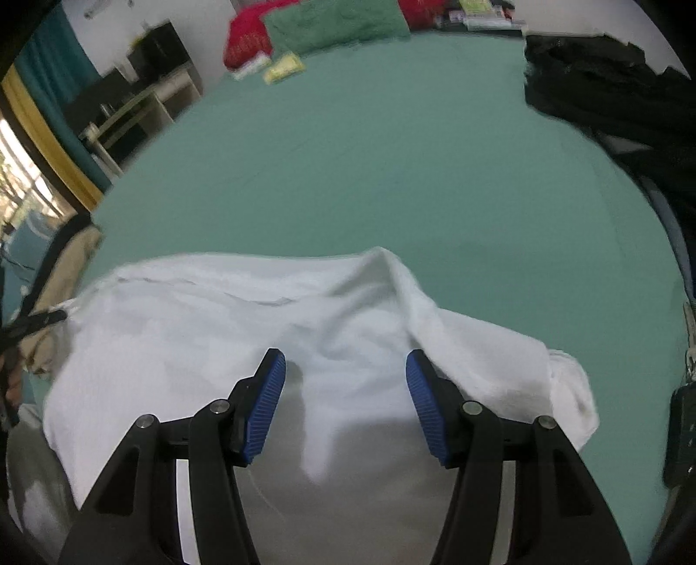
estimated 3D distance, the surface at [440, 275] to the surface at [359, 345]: 0.054m.
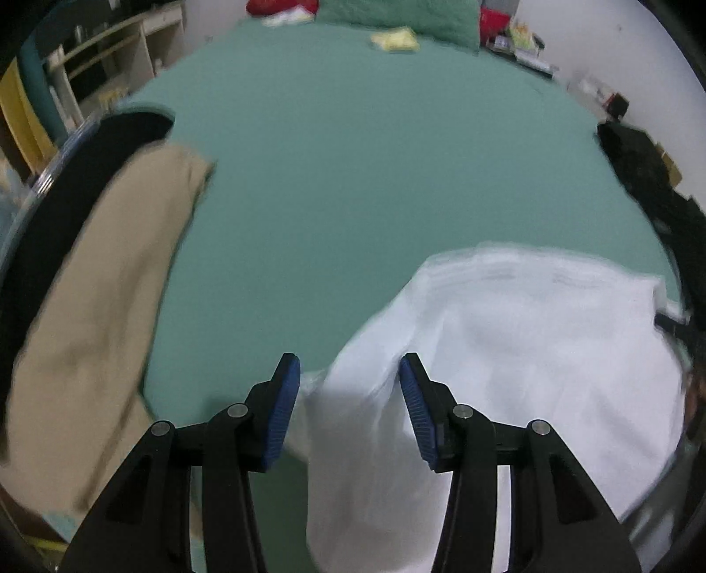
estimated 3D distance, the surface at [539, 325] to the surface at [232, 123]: 0.393m.
